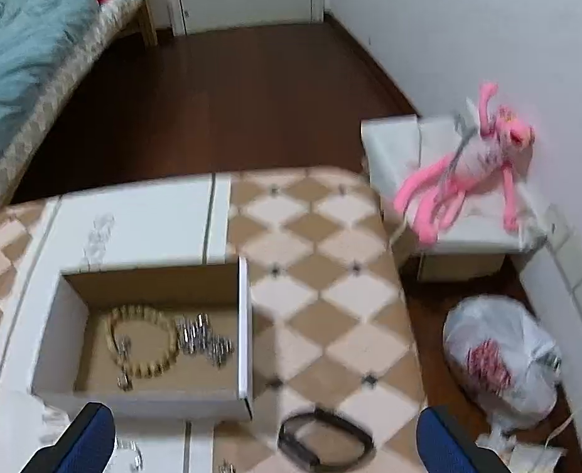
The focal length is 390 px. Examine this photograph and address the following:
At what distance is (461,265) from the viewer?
0.81 m

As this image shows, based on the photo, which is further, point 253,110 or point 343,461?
point 253,110

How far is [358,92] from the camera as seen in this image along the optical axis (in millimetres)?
1585

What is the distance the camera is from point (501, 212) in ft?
2.65

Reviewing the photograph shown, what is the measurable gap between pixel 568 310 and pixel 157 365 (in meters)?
0.78

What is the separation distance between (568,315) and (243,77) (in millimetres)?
1565

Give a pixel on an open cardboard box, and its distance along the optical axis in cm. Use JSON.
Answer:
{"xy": [141, 401], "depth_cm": 24.5}

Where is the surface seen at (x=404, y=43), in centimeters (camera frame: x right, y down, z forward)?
(43.3, -74.3, 129.9)

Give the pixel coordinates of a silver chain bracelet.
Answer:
(205,343)

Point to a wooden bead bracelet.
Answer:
[141,337]

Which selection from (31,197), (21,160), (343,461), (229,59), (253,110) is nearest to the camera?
(343,461)

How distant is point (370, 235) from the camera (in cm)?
43.0

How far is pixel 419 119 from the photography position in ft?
4.38

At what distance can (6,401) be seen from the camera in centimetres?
29.2

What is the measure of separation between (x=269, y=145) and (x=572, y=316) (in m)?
1.05

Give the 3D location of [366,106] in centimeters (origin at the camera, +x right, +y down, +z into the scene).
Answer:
(31.1, -53.7, 150.6)

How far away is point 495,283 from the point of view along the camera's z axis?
884 millimetres

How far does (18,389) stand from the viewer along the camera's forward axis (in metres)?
0.30

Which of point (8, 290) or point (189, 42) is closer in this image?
point (8, 290)

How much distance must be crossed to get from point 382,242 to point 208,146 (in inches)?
40.30
